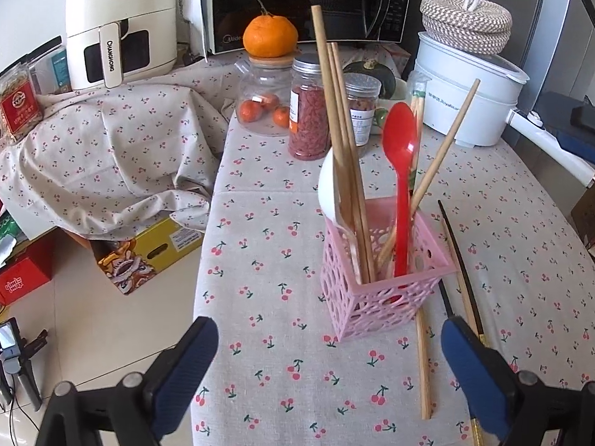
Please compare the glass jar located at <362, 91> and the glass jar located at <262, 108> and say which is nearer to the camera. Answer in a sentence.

Pretty sure it's the glass jar located at <362, 91>.

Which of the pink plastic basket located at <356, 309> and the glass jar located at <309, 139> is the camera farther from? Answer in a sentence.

The glass jar lies farther out.

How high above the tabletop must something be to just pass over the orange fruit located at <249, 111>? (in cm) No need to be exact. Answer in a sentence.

Its top is 5 cm up.

